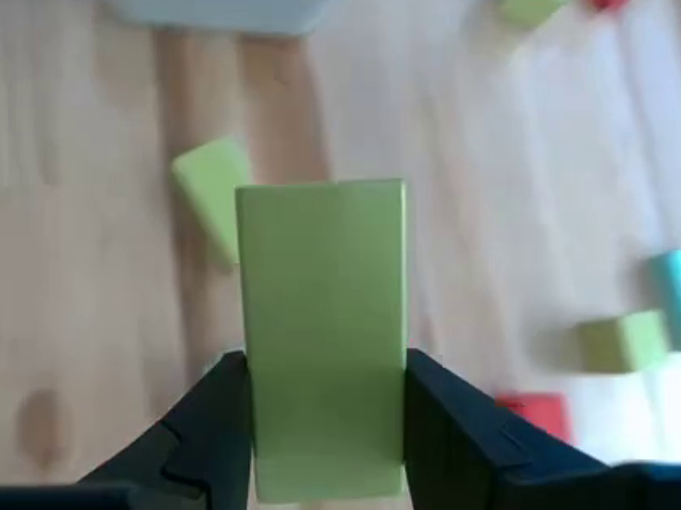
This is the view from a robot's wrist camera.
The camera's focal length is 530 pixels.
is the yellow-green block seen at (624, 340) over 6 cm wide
No.
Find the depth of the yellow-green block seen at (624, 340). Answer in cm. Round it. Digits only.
28
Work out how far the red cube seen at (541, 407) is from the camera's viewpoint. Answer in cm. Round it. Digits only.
27
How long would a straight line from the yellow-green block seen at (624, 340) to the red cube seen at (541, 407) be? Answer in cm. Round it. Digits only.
6
